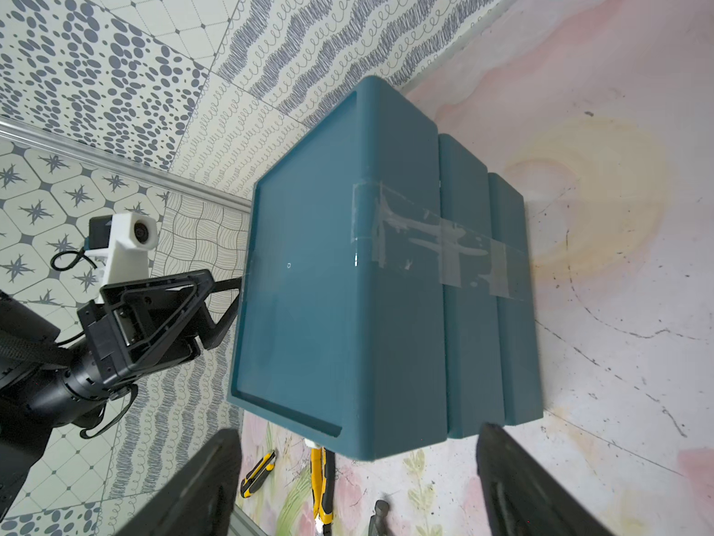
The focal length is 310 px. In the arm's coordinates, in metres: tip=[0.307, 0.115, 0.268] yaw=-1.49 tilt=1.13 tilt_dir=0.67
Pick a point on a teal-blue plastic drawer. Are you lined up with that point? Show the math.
Teal-blue plastic drawer: at (339, 368)
Going straight down, the gripper lands at: (595, 422)
Gap right in the picture ≈ -0.054 m
Gap up in the picture ≈ 0.027 m
Picture right, in the arm's axes = (cos(yaw), sin(yaw)) = (cos(-1.49), sin(-1.49)) = (0.081, -0.997)
Picture up, in the arm's axes = (-sin(yaw), cos(yaw)) = (0.997, 0.081)
Move = gap right · picture right + gap up · picture up = -0.054 · (0.081, -0.997) + 0.027 · (0.997, 0.081) = (0.023, 0.056) m
New position = tip + move = (0.307, 0.115) + (0.023, 0.056) = (0.330, 0.171) m
Distance to move = √(0.023² + 0.056²) = 0.061 m
Lined up (within 0.02 m)? 0.061 ≥ 0.02, so no
